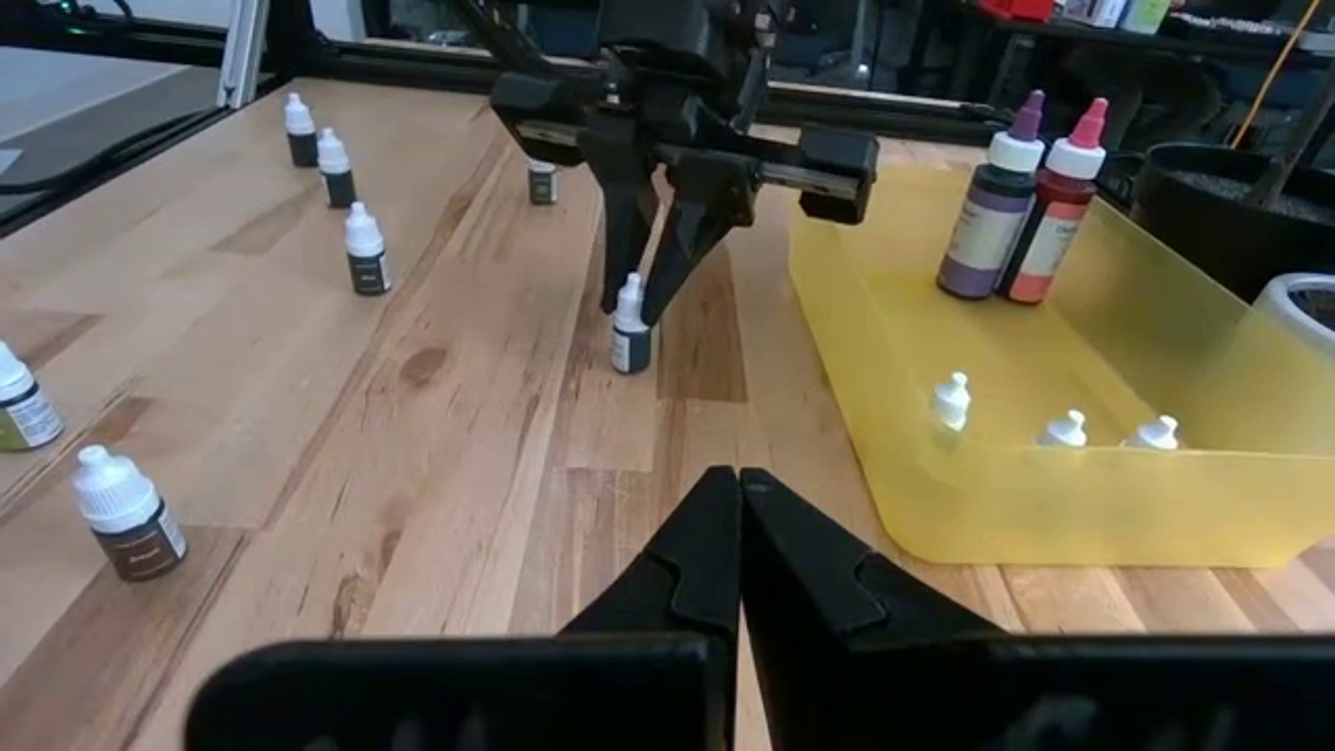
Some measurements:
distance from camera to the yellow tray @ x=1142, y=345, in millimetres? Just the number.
362
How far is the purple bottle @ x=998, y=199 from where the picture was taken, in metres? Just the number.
0.392
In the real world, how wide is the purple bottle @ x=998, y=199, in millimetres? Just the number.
36
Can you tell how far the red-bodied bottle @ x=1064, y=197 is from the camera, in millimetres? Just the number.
389
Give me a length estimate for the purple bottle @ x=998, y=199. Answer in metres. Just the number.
0.123
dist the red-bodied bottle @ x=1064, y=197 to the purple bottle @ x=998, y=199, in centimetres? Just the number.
3.8
